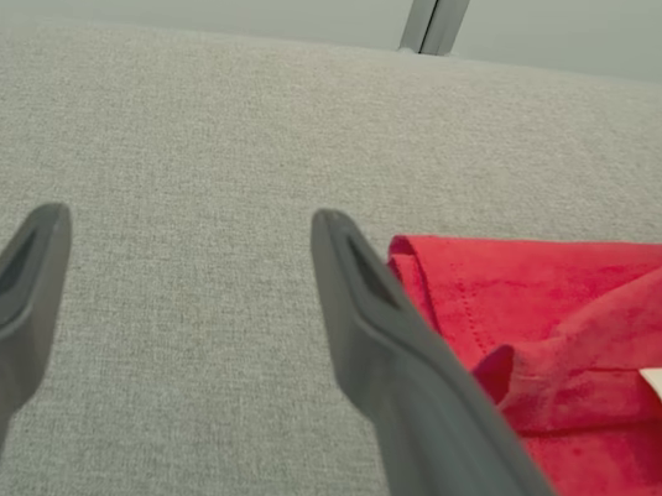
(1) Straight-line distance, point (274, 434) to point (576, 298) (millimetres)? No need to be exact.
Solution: ~134 mm
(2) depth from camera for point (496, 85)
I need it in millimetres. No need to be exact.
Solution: ~463 mm
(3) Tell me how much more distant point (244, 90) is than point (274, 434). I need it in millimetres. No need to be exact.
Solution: ~163 mm
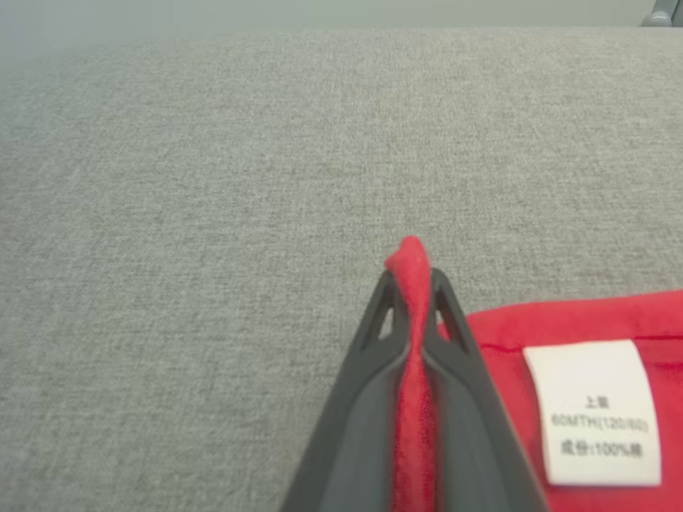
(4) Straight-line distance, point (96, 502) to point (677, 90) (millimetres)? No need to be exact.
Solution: ~248 mm
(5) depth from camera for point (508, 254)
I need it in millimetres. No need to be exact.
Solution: ~132 mm
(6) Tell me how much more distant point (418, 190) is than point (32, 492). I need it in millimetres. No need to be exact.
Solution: ~47 mm
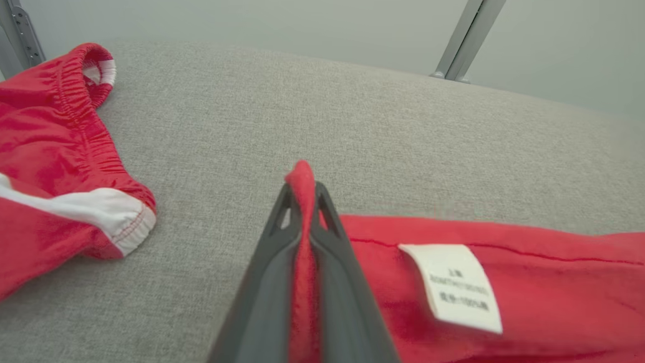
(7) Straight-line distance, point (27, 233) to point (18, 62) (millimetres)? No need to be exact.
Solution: ~725 mm
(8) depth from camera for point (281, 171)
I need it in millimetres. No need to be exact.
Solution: ~202 mm
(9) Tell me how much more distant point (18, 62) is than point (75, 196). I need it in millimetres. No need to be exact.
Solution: ~424 mm
